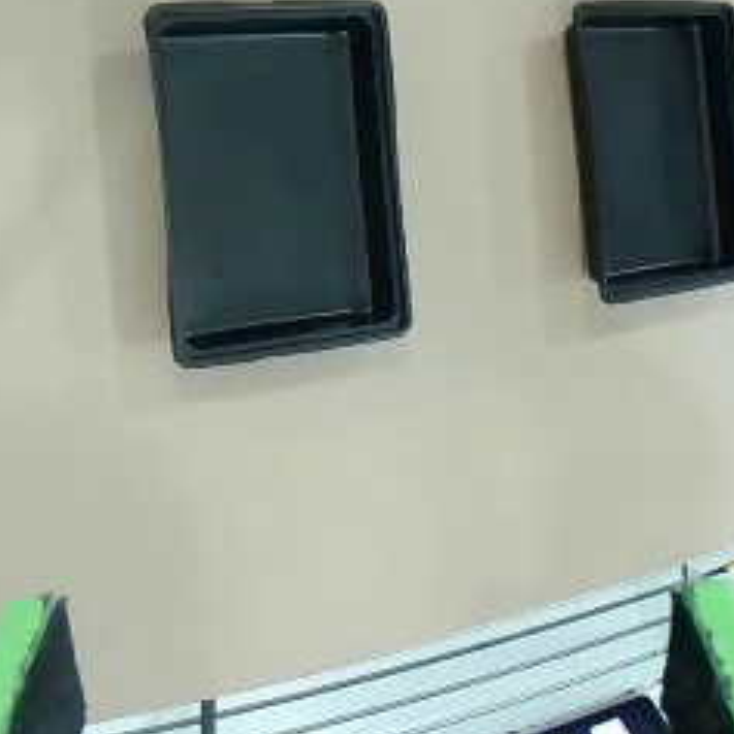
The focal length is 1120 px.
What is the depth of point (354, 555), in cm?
65.8
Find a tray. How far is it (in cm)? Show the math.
Pixel: (286, 240)
Edge pixels: (265, 6), (293, 352)
Size in pixels = √((293 − 265)² + (352 − 6)²) = 347 px
Real size ≈ 18.9 cm
Depth = focal length × real size / size in pixels = 1120 × 18.9 / 347 = 61.0 cm
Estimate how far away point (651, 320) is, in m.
0.739
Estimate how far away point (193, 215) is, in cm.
60.3
